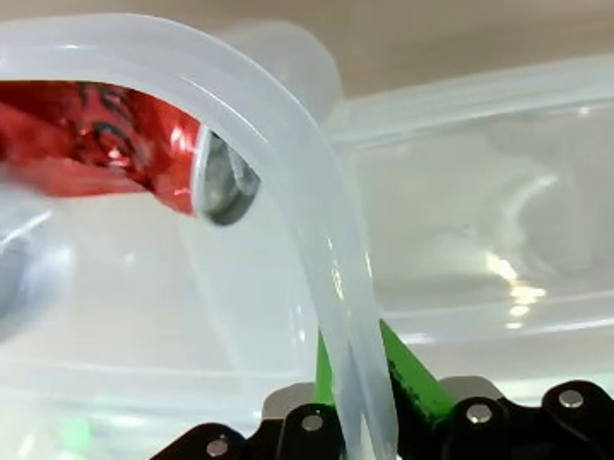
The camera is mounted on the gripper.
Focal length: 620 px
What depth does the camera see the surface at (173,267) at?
roughly 388 mm
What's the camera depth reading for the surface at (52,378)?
roughly 470 mm
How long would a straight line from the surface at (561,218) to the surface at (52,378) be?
roughly 399 mm
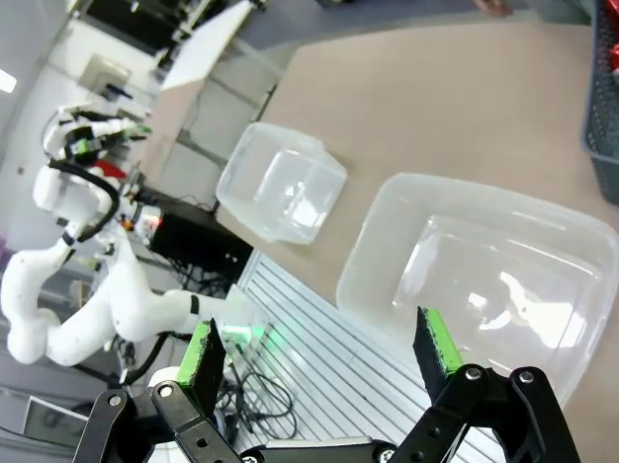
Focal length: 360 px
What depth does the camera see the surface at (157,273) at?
roughly 2449 mm
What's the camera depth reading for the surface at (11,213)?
roughly 4351 mm
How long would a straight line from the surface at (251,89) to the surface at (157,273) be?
roughly 1748 mm
